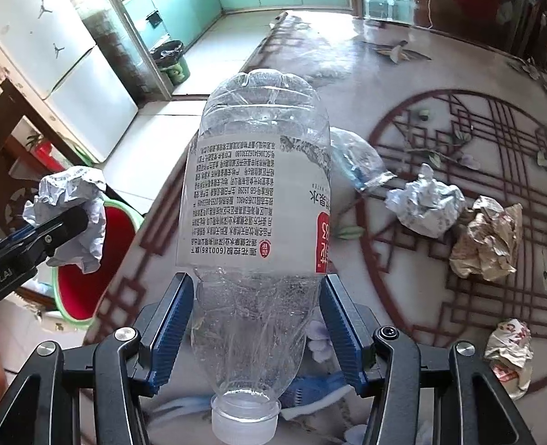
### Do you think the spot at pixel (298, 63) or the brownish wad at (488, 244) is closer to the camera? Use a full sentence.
Looking at the spot at pixel (298, 63) and the brownish wad at (488, 244), what sits nearer the lens is the brownish wad at (488, 244).

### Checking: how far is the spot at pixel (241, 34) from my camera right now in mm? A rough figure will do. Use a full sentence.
The spot at pixel (241, 34) has a depth from the camera of 1956mm.

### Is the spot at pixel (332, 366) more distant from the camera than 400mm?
no

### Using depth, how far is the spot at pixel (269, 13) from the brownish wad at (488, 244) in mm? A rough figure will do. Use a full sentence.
In the real scene, the spot at pixel (269, 13) and the brownish wad at (488, 244) are separated by 2712mm, point to point.

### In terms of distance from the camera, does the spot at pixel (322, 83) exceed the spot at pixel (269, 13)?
no

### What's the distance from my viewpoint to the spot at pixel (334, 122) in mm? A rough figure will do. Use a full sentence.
Relative to the camera, the spot at pixel (334, 122) sits at a depth of 348mm.

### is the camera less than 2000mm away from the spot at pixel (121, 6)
yes

